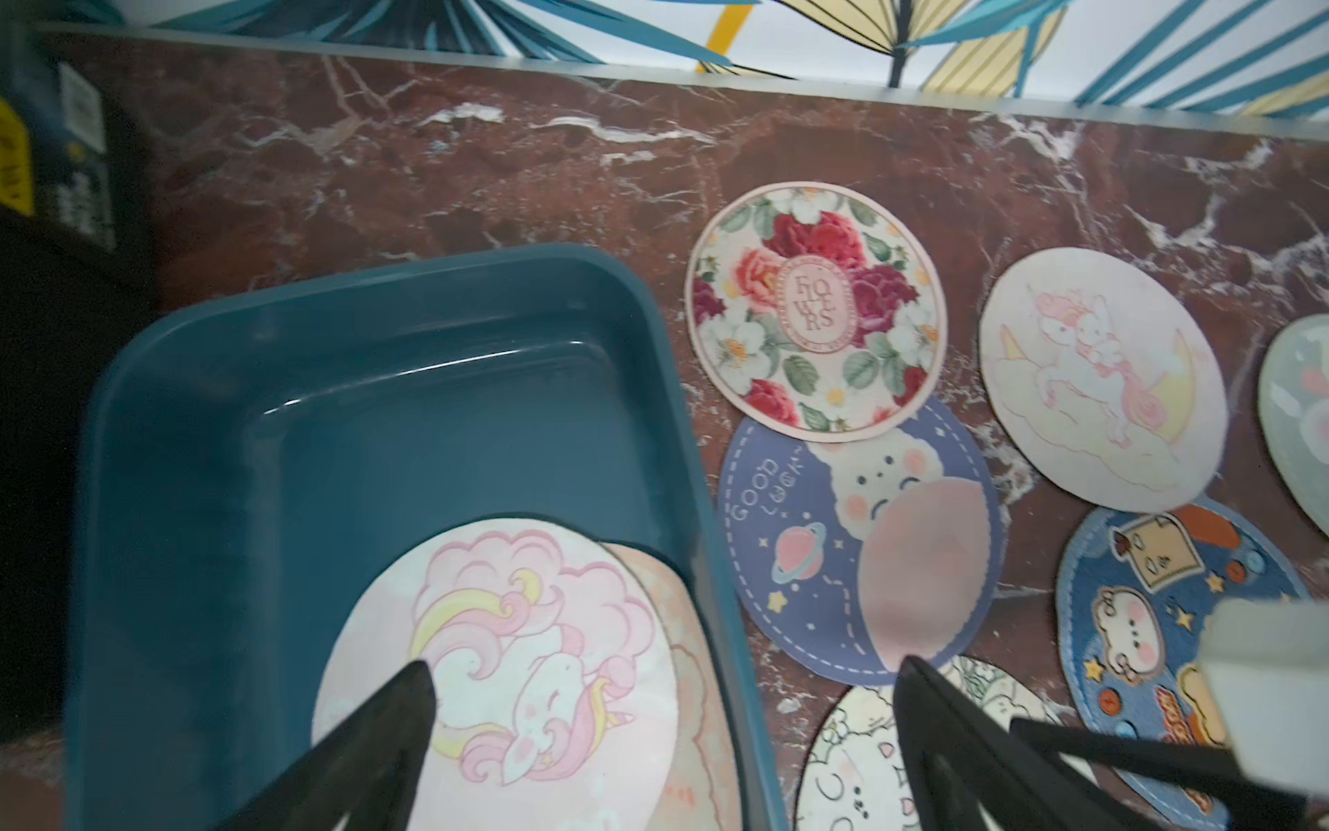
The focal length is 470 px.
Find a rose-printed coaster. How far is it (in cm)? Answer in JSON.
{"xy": [814, 287], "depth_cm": 31.7}
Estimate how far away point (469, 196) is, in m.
0.311
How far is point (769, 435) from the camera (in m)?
0.291
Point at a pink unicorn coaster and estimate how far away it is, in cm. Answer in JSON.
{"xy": [1100, 368], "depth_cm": 32.3}
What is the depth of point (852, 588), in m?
0.274
